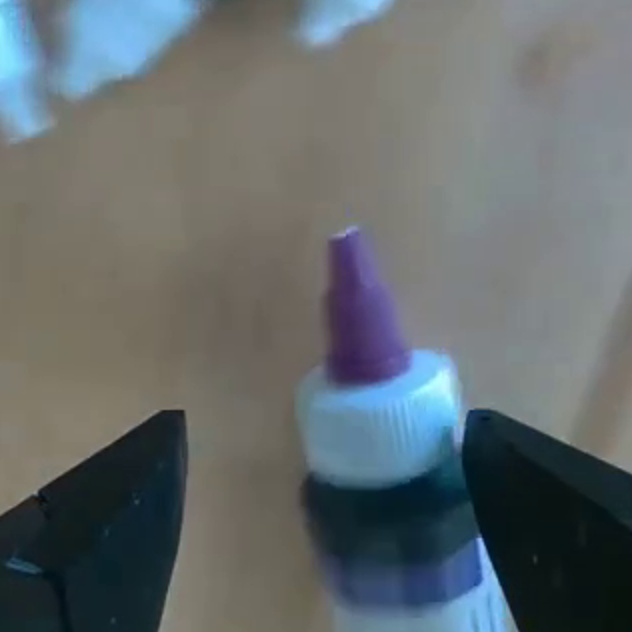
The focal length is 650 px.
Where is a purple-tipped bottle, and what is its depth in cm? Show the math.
Position in the image: (381, 449)
Edges: (303, 487), (460, 456)
Size in the image = √((460 - 303)² + (487 - 456)²) = 160 px
True size ≈ 2.7 cm
Depth = focal length · true size / size in the image = 650 · 2.7 / 160 = 11.0 cm
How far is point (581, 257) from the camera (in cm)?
12.9
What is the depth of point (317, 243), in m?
0.12
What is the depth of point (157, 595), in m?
0.09
